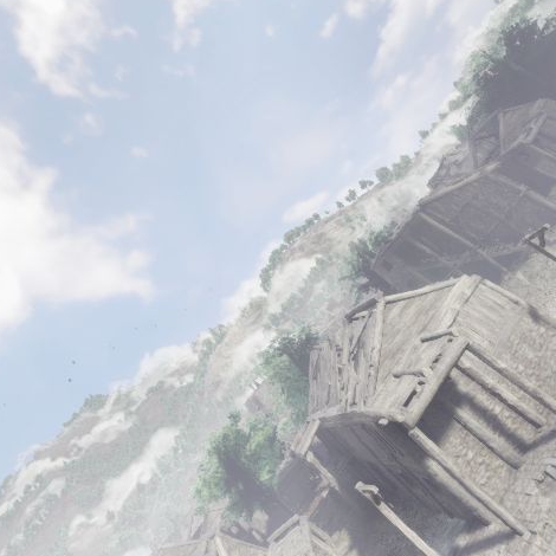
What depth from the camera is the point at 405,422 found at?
48.8ft

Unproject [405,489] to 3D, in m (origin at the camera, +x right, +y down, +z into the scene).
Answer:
(6.52, 10.92, 20.29)

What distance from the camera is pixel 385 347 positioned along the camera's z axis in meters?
18.3

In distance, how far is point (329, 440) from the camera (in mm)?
27273

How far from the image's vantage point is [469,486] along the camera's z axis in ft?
45.9

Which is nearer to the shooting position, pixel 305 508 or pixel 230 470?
pixel 230 470

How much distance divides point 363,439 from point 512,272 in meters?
19.7

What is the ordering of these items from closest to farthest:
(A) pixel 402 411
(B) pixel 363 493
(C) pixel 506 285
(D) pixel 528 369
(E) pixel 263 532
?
(B) pixel 363 493, (A) pixel 402 411, (D) pixel 528 369, (C) pixel 506 285, (E) pixel 263 532

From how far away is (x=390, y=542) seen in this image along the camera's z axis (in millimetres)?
21472

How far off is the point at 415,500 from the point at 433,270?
69.5ft

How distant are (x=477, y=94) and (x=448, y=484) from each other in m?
47.5

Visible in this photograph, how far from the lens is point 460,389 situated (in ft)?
58.1

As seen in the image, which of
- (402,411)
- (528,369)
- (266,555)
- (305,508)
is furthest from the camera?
(305,508)

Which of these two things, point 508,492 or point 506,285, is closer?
point 508,492

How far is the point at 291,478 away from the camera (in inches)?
1622

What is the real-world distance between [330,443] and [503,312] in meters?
14.6

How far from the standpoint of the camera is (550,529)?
1306cm

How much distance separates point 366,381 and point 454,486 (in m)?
5.06

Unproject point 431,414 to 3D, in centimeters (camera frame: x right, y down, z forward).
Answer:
(663, 595, 1712)

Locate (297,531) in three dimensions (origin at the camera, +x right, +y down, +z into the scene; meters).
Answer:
(1.09, 14.83, 22.53)

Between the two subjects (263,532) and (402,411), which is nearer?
(402,411)

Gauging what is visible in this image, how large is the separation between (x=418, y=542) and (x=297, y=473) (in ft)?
100

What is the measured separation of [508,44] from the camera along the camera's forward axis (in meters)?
44.8
